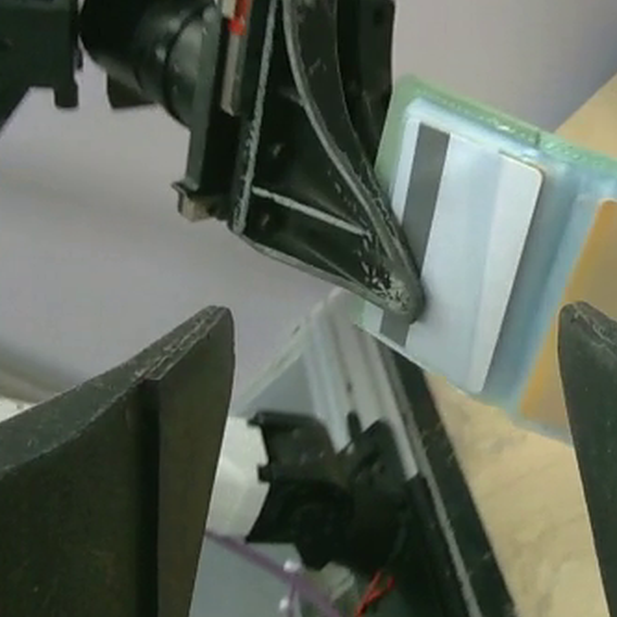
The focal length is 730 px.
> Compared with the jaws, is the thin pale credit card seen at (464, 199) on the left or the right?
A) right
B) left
A) right
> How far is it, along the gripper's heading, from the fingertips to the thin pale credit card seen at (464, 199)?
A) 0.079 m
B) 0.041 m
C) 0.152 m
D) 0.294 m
A) 0.079 m
